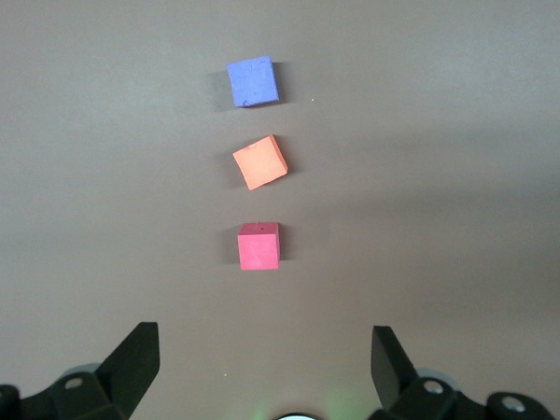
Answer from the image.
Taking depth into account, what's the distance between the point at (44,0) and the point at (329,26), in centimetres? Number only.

42.7

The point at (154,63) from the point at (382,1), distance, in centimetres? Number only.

35.4

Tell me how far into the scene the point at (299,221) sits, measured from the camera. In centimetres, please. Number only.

61.5

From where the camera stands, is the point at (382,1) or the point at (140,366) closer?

point at (140,366)

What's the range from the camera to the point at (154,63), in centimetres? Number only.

55.9

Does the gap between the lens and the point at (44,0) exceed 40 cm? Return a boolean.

true

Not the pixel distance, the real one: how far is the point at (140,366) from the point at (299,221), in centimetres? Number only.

49.0

